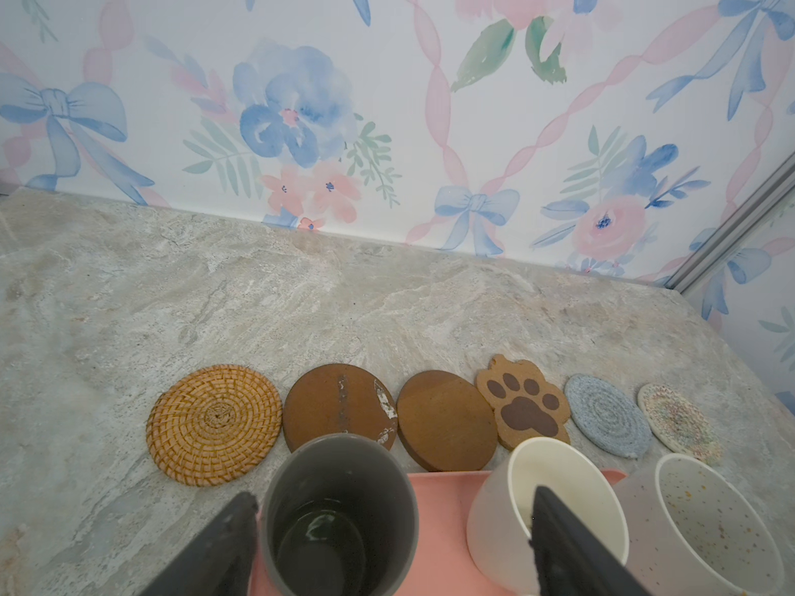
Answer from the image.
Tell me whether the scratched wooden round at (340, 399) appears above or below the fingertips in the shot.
above

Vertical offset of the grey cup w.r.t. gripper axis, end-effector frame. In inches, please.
6.8 down

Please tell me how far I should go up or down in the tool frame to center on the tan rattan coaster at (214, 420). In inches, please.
5.0 down

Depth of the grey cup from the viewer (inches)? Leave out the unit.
10.8

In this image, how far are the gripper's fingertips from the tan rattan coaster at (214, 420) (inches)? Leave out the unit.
10.3

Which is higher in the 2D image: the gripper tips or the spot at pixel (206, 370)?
the spot at pixel (206, 370)

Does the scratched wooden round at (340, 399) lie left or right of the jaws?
left

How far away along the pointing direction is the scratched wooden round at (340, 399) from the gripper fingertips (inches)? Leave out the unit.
8.1

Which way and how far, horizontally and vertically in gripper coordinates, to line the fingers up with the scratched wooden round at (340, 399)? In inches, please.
1.7 left, 5.3 down

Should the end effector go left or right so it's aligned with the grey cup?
left

